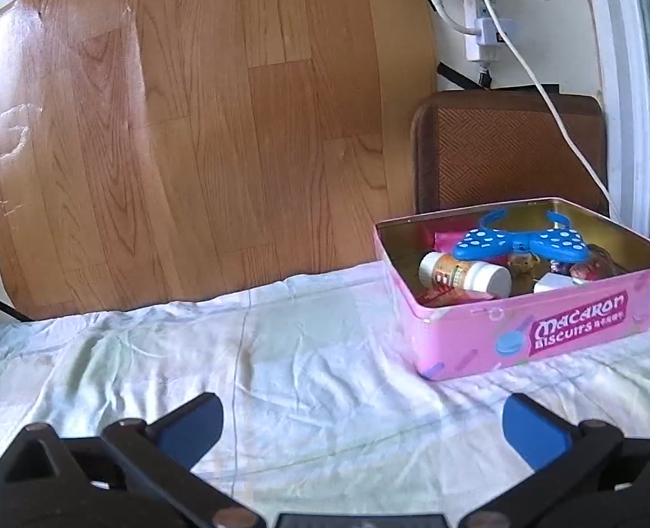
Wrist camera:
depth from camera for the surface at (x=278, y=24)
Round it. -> 54 centimeters.
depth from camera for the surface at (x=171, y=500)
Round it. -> 6 centimeters.
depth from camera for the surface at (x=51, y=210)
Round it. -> 59 centimeters.
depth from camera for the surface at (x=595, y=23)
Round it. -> 57 centimeters.
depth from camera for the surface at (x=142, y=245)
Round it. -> 62 centimeters.
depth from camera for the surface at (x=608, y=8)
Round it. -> 52 centimeters.
